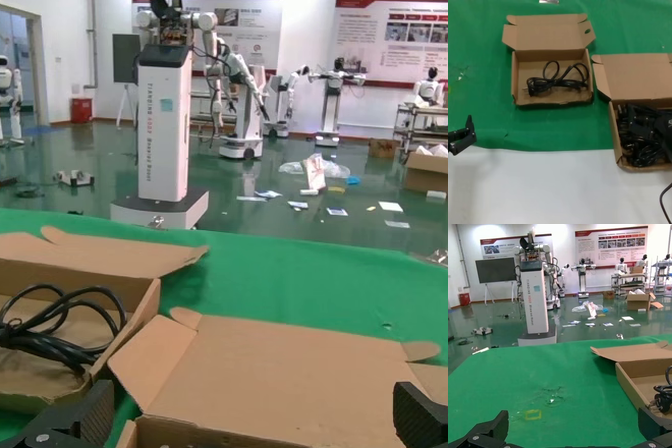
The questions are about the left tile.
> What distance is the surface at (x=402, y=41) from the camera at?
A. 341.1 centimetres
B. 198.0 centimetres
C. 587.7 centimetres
C.
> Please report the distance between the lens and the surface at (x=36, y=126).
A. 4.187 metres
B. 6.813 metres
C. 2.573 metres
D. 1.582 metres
B.
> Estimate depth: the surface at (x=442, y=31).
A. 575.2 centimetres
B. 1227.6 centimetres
A.
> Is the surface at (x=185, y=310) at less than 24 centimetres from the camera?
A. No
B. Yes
A.
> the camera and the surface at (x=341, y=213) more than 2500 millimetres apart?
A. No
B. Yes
B.
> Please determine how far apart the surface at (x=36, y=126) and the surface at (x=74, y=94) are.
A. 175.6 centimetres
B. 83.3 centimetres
B.
